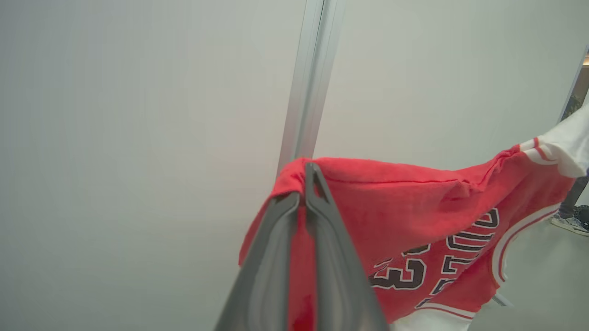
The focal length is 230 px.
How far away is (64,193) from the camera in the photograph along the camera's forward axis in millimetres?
306

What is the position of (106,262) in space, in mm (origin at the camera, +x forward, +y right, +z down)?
(354, -306, 172)

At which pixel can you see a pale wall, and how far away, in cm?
(115,138), 31.0 cm

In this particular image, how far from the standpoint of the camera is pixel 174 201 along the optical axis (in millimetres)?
367

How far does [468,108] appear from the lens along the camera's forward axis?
0.513m

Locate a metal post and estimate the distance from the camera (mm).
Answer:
(308, 82), 399 mm

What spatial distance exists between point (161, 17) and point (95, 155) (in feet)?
0.691

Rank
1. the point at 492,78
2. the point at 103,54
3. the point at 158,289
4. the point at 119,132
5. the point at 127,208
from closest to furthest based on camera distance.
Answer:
the point at 103,54
the point at 119,132
the point at 127,208
the point at 158,289
the point at 492,78

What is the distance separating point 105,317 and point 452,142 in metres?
0.803

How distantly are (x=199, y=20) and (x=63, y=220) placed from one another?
1.156 ft

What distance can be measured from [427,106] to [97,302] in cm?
75.2

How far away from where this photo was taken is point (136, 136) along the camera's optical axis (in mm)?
319

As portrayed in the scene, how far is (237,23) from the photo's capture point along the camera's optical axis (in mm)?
327

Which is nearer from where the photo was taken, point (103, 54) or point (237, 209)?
point (103, 54)

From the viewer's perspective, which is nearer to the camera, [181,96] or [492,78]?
[181,96]

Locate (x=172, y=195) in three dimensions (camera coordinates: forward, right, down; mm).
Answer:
(362, -198, 61)

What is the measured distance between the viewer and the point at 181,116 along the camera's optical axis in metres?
0.333

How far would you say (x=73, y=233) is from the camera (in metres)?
0.324

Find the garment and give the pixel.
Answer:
(414,207)

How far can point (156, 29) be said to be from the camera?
11.47 inches
